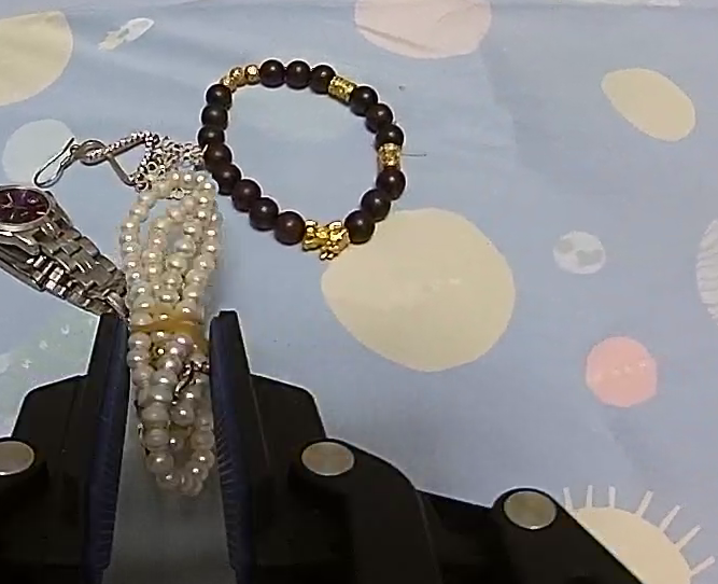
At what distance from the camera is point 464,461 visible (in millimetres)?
145

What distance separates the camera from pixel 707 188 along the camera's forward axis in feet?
0.60

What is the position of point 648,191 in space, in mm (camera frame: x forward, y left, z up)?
(181, -87, 24)

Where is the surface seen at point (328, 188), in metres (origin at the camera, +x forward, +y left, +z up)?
(0.179, 0.008, 0.028)

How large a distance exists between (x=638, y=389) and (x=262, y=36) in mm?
158

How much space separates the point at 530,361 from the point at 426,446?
3.2 cm

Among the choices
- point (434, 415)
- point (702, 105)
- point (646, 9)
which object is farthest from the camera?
point (646, 9)

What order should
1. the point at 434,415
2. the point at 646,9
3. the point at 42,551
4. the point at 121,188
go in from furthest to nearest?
the point at 646,9 > the point at 121,188 > the point at 434,415 > the point at 42,551

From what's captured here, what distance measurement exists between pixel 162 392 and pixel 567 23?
0.604 ft

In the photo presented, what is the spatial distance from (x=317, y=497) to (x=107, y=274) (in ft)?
0.35

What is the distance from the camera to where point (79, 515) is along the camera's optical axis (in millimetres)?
72

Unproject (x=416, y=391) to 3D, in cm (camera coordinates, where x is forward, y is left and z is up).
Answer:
(15.2, -1.4, -2.3)

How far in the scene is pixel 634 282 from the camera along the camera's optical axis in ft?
0.55

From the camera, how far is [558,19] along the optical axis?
21.5cm

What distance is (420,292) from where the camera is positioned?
0.16 metres

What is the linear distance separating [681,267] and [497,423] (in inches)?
2.75

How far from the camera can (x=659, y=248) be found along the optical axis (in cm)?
17.2

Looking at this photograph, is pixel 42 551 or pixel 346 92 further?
pixel 346 92

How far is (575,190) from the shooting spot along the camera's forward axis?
7.10 inches

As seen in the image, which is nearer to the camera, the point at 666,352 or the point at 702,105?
the point at 666,352

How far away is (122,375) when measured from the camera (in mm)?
102

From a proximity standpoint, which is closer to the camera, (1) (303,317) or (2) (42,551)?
(2) (42,551)

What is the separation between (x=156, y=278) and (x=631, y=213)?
130mm
